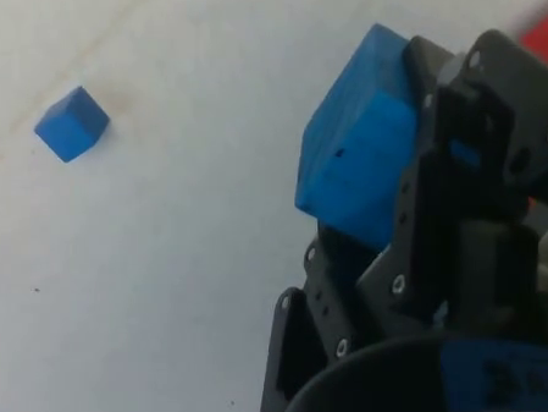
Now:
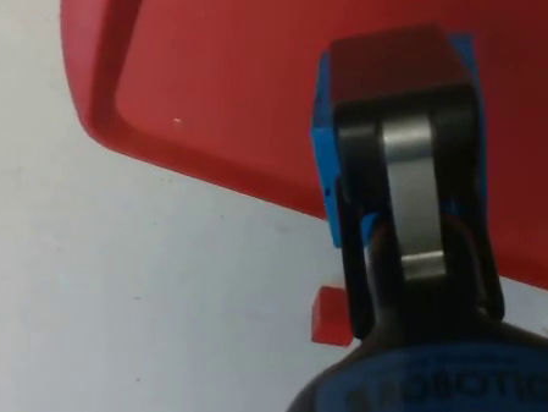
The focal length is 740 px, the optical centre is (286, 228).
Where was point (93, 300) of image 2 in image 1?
[259, 312]
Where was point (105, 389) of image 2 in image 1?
[191, 404]
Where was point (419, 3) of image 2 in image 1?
out of view
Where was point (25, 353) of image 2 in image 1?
[144, 343]
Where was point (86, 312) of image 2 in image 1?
[242, 321]
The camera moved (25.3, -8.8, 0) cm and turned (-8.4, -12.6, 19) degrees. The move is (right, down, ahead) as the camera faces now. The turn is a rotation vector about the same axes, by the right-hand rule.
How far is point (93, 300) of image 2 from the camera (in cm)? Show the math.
In image 1: (259, 312)
Lens distortion: small
With the camera's turn undone = (259, 312) rotated by (8.4, 12.6, -19) degrees = (432, 182)
Parallax in x = 432 - 93 = 339 px
Pixels from centre = 432 - 286 = 146 px
Depth = (focal length * move right - pixels from centre * move ahead) / parallax = (740 * 25.3 - 146 * 0) / 339 = (18722 - 0) / 339 = 18722 / 339 = 55.2 cm
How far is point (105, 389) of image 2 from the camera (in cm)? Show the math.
In image 1: (191, 404)
Lens distortion: small
With the camera's turn undone = (191, 404) rotated by (8.4, 12.6, -19) degrees = (396, 289)
Parallax in x = 396 - 105 = 291 px
Pixels from centre = 396 - 286 = 110 px
Depth = (focal length * move right - pixels from centre * move ahead) / parallax = (740 * 25.3 - 110 * 0) / 291 = (18722 - 0) / 291 = 18722 / 291 = 64.3 cm
